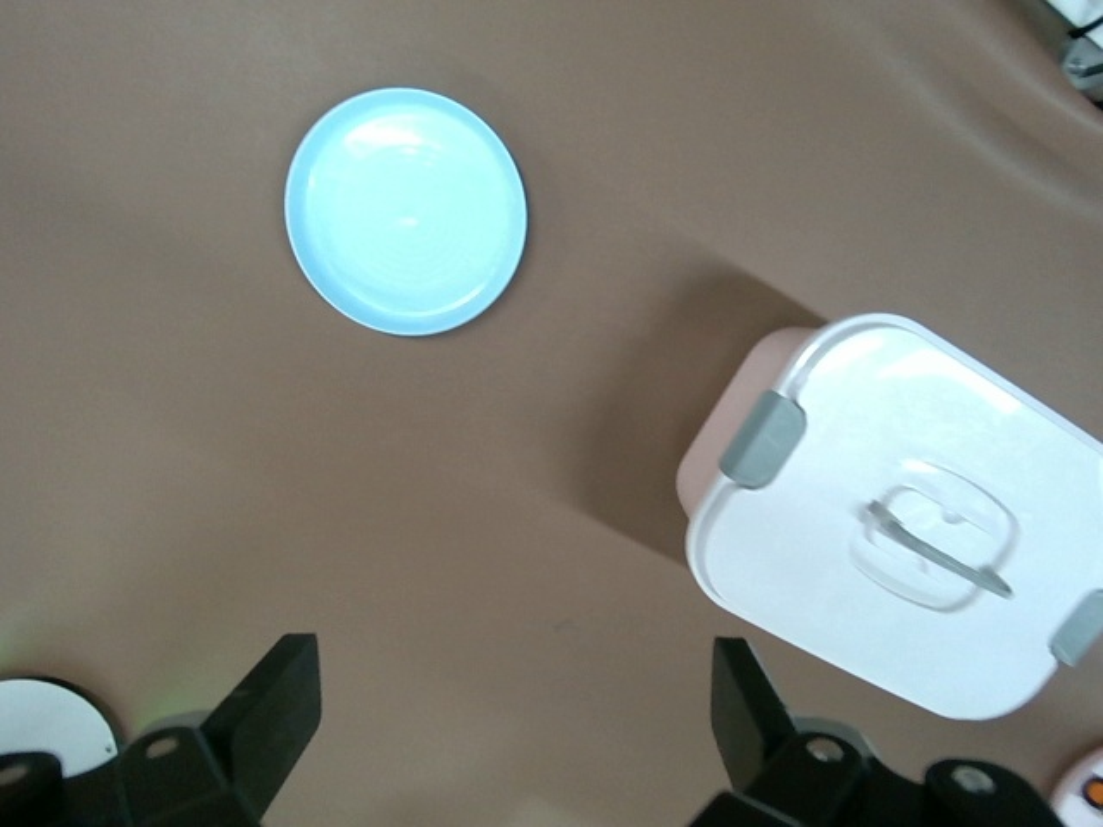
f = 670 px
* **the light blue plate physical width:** 18.6 centimetres
